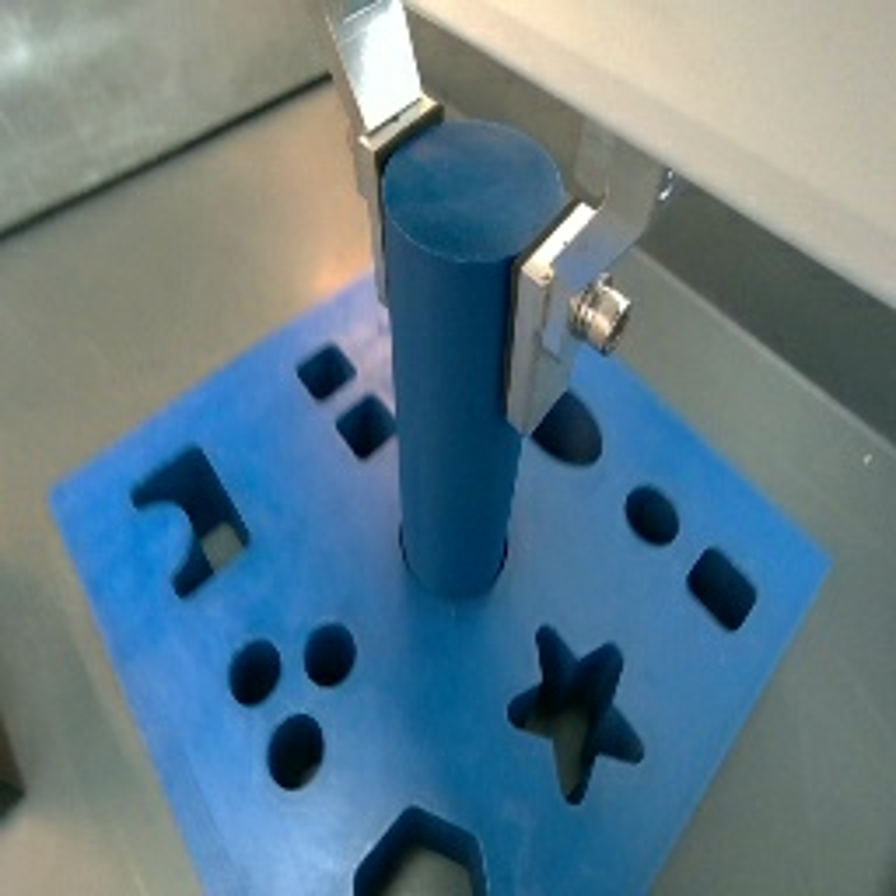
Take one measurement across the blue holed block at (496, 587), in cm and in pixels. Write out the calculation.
Real size ≈ 22.8 cm
Edge pixels: (171, 804), (704, 449)
Size in pixels = √((704 - 171)² + (804 - 449)²) = 640 px
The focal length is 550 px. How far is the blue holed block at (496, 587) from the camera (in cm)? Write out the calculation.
Depth = focal length × real size / size in pixels = 550 × 22.8 / 640 = 19.6 cm
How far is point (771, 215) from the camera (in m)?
0.070
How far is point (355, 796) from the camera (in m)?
0.172
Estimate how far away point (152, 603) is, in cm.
20.0
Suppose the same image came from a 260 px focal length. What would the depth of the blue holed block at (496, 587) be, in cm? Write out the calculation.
Depth = focal length × real size / size in pixels = 260 × 22.8 / 640 = 9.3 cm
